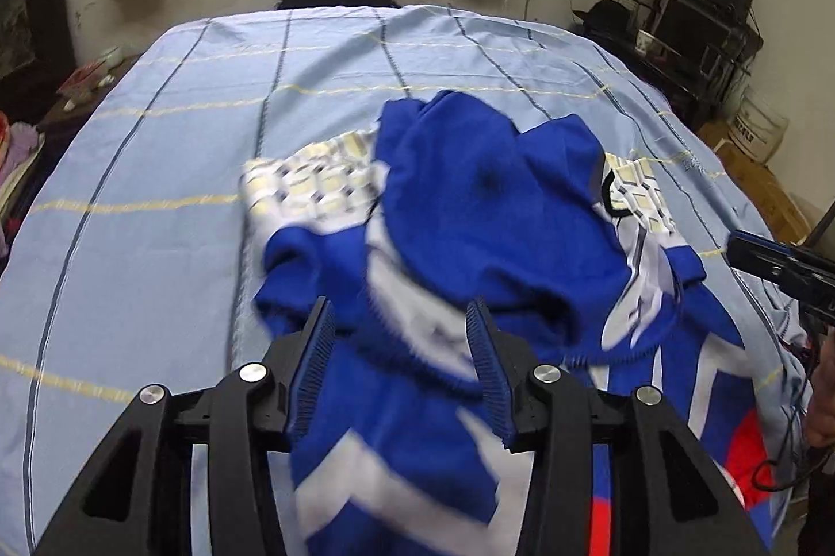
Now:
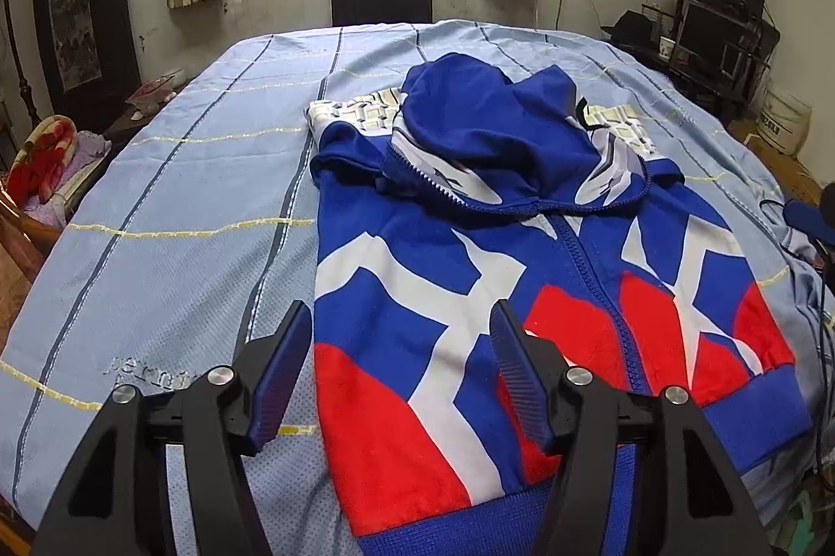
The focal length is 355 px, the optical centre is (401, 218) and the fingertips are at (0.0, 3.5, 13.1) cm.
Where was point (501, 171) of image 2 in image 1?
[520, 317]
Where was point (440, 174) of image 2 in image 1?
[441, 333]
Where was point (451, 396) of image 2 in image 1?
out of view
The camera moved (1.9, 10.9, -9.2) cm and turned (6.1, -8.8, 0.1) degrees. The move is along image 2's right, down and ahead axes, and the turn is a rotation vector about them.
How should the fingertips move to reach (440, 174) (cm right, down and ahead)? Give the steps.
Same point in image 1: (441, 333)
Lens distortion: small
Without the rotation = (441, 333) rotated by (-6.1, 8.8, -0.1) degrees = (501, 381)
Disparity in y = 381 - 174 = 207 px
Pixels from centre = 381 - 218 = 163 px
Depth = (focal length * move down - pixels from centre * move ahead) / disparity = (355 * 10.9 - 163 * (-9.2)) / 207 = (3869.5 - (-1499.6)) / 207 = 5369.1 / 207 = 25.9 cm
Right of the camera = (x - centre x) * depth / focal length = (440 - 401) * 25.9 / 355 = 2.8 cm
Down from the camera = (y - centre y) * depth / focal length = (174 - 218) * 25.9 / 355 = -3.2 cm
Offset = (right, down, depth) - fingertips = (2.8, -3.2, 25.9) - (0.0, 3.5, 13.1) = (2.8, -6.7, 12.8) cm
Between the fingers? no
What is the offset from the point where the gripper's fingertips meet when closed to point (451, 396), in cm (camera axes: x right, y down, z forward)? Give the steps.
Same point in image 1: out of view, so can't triangulate
Depth: about 13.9 cm
Right of the camera: about 2.1 cm
Down from the camera: about 7.7 cm
Offset = (right, down, depth) - fingertips = (2.1, 7.7, 13.9) - (0.0, 3.5, 13.1) = (2.1, 4.2, 0.8) cm
Between the fingers? no
